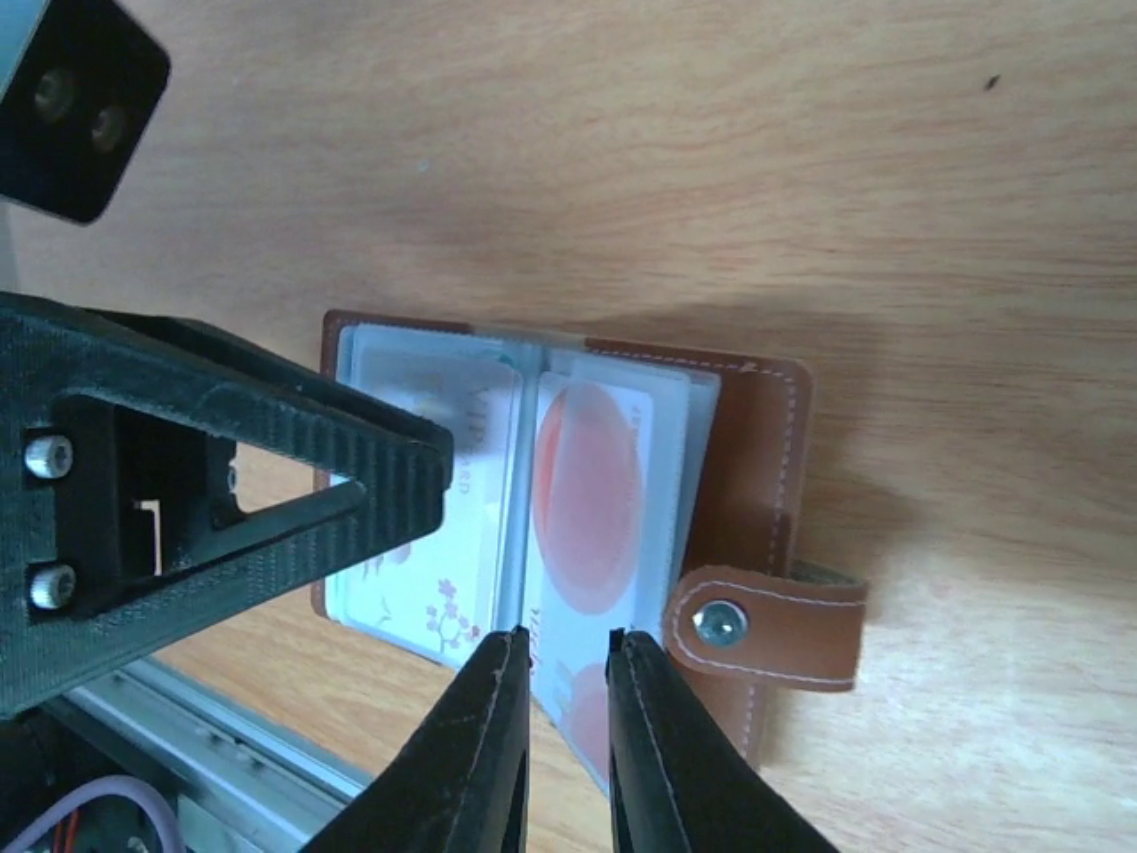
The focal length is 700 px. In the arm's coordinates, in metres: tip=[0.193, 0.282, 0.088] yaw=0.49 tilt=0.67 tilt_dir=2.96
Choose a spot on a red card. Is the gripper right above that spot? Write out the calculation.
Red card: at (596, 478)
Spot straight below the gripper: (688, 591)
Error right in the image ~ -0.028 m
Error up in the image ~ 0.017 m
Image right, in the arm's axes = (cos(yaw), sin(yaw)) = (cos(0.49), sin(0.49)) = (0.882, 0.471)
Image up, in the arm's axes = (-sin(yaw), cos(yaw)) = (-0.471, 0.882)
Move = error right * image right + error up * image up = -0.028 * (0.882, 0.471) + 0.017 * (-0.471, 0.882) = (-0.033, 0.002) m
Goal = tip + move = (0.193, 0.282) + (-0.033, 0.002) = (0.160, 0.284) m
Length of the move = sqrt((-0.033)**2 + 0.002**2) = 0.033 m
Lined up (within 0.02 m)? 0.033 >= 0.02, so no
